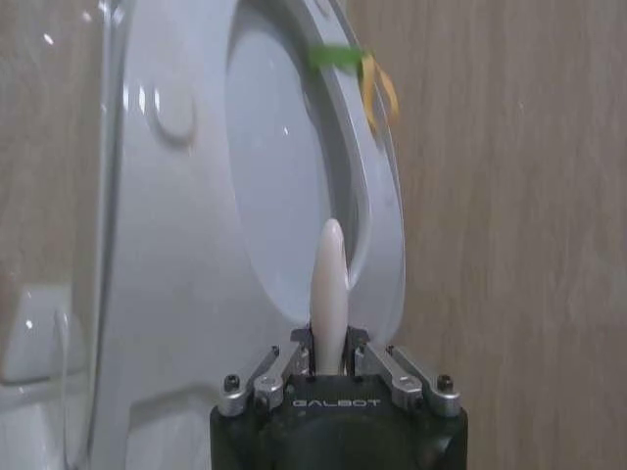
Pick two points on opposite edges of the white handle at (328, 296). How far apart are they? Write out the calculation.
Actual span ≈ 2.2 cm
Opposite edges: (311, 296), (348, 297)
Span in the image = √((348 − 311)² + (297 − 296)²) = 37 px
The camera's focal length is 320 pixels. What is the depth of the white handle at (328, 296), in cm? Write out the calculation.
Distance from the camera = focal length × actual span ÷ span in the image = 320 × 2.2 ÷ 37 = 19.0 cm
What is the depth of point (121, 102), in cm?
20.6
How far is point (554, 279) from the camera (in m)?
0.614
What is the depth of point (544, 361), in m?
0.621
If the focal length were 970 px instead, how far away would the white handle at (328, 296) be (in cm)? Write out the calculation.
Distance from the camera = focal length × actual span ÷ span in the image = 970 × 2.2 ÷ 37 = 57.7 cm
